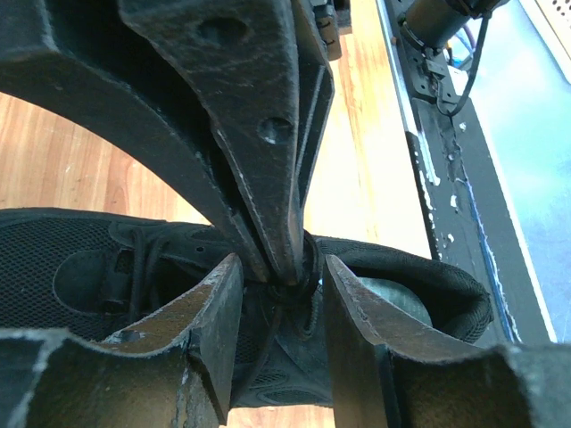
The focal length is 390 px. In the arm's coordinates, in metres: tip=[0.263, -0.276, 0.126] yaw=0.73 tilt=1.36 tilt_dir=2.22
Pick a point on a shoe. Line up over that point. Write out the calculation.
Shoe: pixel (28, 267)
Spot straight below the gripper: (282, 262)
Gap right in the image ≈ -0.095 m
Gap up in the image ≈ 0.000 m
Image right, in the arm's axes = (cos(yaw), sin(yaw)) = (cos(0.73), sin(0.73)) = (0.745, 0.667)
Image up, in the arm's axes = (-sin(yaw), cos(yaw)) = (-0.667, 0.745)
Move = gap right * image right + gap up * image up = -0.095 * (0.745, 0.667) + 0.000 * (-0.667, 0.745) = (-0.071, -0.063) m
New position = tip + move = (0.263, -0.276) + (-0.071, -0.063) = (0.192, -0.339) m
Length of the move = sqrt((-0.071)^2 + (-0.063)^2) = 0.095 m
Lined up to begin with (within 0.02 m)? 0.095 >= 0.02, so no
